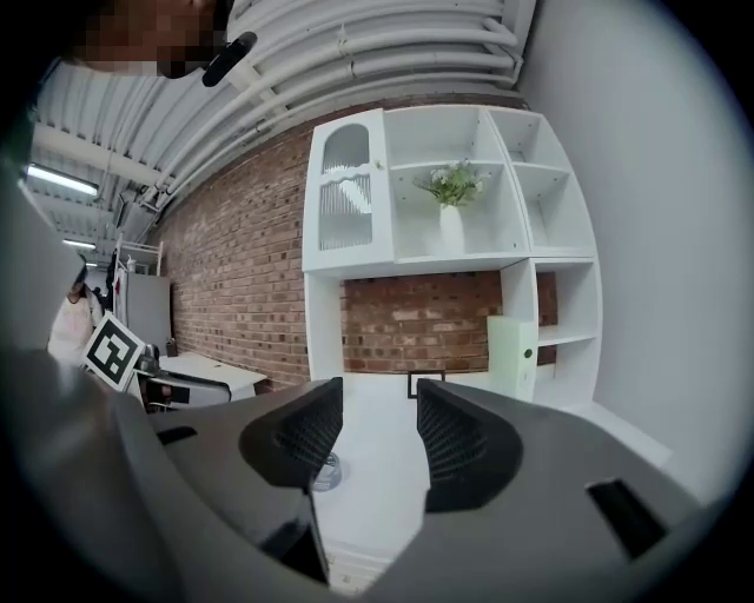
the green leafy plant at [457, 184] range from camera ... 18 inches
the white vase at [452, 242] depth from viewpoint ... 21 inches
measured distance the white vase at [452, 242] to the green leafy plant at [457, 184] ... 7 inches
